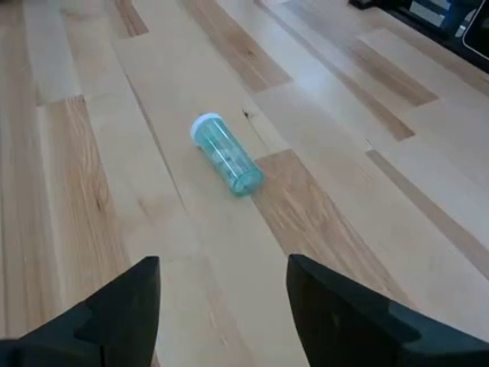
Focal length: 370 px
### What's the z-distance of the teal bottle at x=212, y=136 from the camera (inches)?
Estimated at 10.1 inches.

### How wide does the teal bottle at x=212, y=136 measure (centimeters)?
Maybe 2.2 centimeters.

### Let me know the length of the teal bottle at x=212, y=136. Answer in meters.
close to 0.065 meters

